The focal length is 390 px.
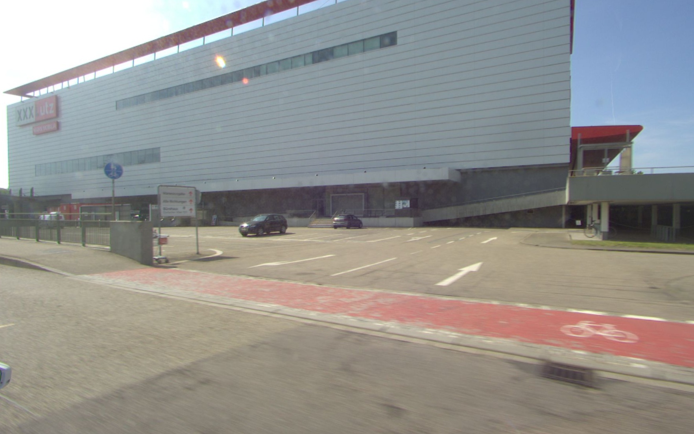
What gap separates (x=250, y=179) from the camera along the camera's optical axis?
166 ft

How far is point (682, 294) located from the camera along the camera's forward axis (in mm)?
7619

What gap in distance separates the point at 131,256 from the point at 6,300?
19.8 ft

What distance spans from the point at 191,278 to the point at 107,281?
175 centimetres

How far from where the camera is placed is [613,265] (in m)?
11.9

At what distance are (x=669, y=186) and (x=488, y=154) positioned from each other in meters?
22.3

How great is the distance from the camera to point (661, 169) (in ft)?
62.9

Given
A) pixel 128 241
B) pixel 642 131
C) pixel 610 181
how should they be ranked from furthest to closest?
1. pixel 642 131
2. pixel 610 181
3. pixel 128 241

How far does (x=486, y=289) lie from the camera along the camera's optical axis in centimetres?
834

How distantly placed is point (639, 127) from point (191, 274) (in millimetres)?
39777

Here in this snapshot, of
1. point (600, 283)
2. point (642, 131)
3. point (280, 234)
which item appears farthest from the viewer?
point (642, 131)

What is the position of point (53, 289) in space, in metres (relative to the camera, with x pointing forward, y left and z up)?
(7.75, 5.83, -1.38)

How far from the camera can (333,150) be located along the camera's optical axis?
164 feet

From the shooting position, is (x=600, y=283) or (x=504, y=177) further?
(x=504, y=177)

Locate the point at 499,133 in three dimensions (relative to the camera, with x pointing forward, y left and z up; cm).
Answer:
(4008, -1587, 832)

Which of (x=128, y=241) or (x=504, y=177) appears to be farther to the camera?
(x=504, y=177)

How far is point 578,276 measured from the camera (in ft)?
32.4

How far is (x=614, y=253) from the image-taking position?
53.7ft

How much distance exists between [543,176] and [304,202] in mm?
29629

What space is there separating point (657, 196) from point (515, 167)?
20.8 meters

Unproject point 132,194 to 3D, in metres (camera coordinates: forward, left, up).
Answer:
(72.55, 39.87, 3.91)

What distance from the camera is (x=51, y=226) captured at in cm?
1681
